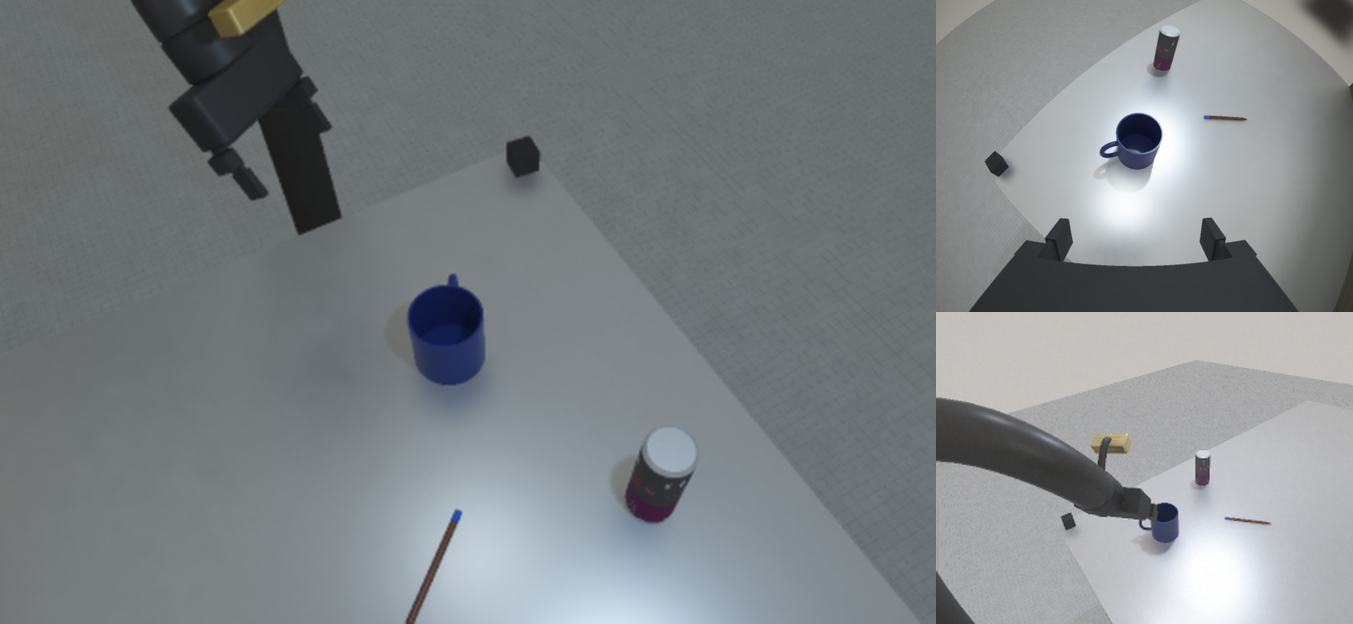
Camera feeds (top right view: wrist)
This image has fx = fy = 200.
- Compute the depth of the mug at (1136, 140) in camera coordinates. (in cm) No need to be exact.
- 44 centimeters, roughly.
- Please say if the pen at (1224, 118) is on the left or right of the tool.
- Right, no doubt.
- What left-right shift would put the TCP in line with the block at (996, 164) (cm)? No need to be exact.
- Just about 31 centimeters left.
- How far ahead of the fingertips, along the approach axis, is the pen at (1224, 118) (cm)? No need to be exact.
- About 36 centimeters, forward only.
- For alignment with the pen at (1224, 118), how much vertical motion in the tool frame does the gripper need (cm)? No need to be exact.
- 10 centimeters up relative to the gripper axis.
- What's the image-vertical offset of the mug at (1136, 140) from the gripper's line in the wrist camera (cm)? No need to be exact.
- 5 centimeters up.
